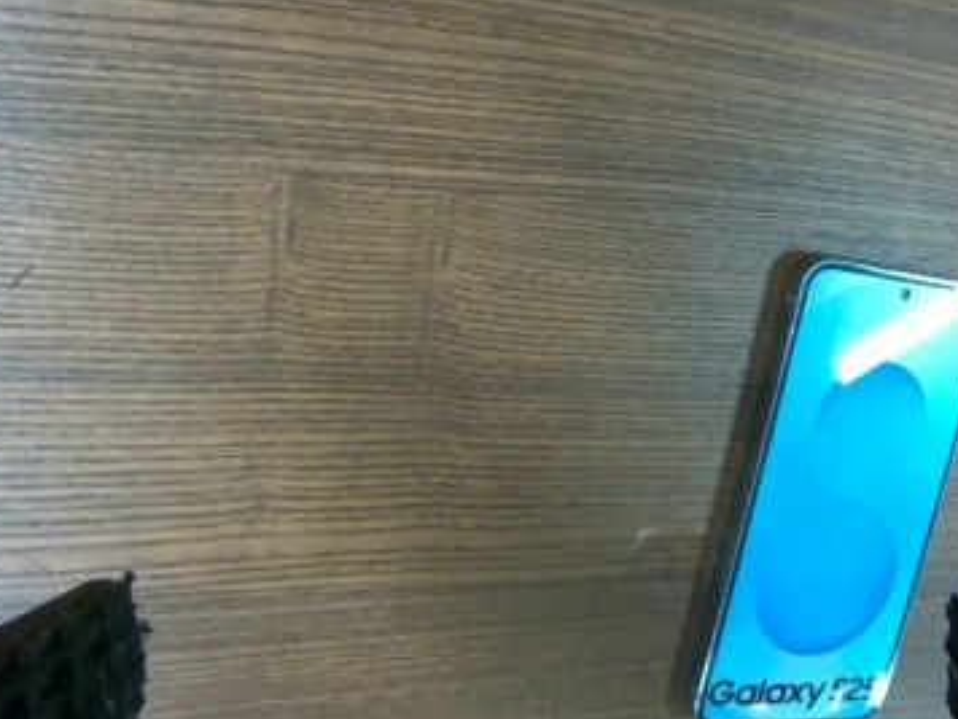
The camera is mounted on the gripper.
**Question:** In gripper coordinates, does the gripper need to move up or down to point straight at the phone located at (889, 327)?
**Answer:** down

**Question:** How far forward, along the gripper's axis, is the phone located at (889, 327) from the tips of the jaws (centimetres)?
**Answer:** 15.5cm

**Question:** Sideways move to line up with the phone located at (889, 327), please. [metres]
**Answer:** right 0.094m

